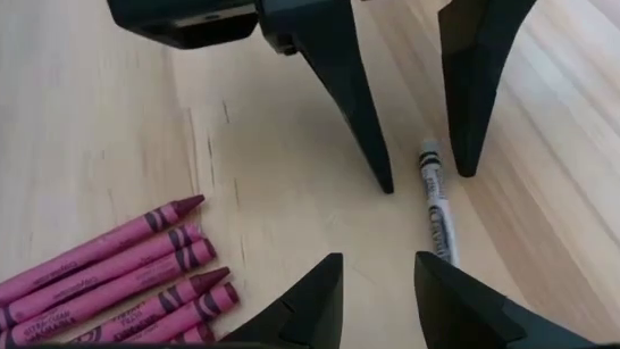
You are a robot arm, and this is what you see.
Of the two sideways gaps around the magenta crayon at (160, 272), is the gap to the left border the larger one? no
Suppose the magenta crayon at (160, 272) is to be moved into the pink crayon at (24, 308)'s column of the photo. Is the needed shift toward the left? yes
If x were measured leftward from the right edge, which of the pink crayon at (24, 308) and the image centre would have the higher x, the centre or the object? the object
